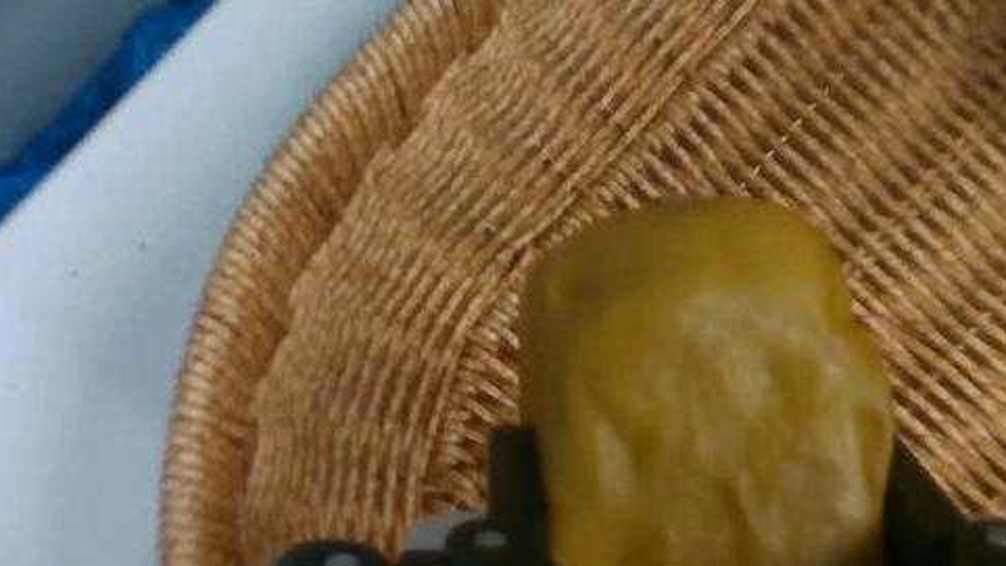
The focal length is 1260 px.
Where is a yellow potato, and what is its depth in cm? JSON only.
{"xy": [712, 431], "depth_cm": 15.1}
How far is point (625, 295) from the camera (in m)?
0.157
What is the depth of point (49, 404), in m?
0.321
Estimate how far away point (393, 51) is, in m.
0.256
